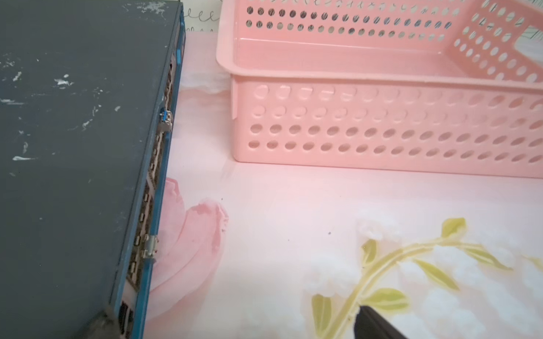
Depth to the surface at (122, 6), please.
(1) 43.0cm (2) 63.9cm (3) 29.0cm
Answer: (3) 29.0cm
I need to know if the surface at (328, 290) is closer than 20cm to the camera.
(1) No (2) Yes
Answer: (2) Yes
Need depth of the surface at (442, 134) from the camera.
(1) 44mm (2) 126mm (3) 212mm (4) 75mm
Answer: (3) 212mm
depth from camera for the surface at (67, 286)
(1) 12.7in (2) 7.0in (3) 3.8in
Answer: (3) 3.8in
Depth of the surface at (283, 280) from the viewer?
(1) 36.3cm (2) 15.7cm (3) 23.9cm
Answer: (2) 15.7cm
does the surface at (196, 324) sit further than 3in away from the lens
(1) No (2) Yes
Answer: (2) Yes
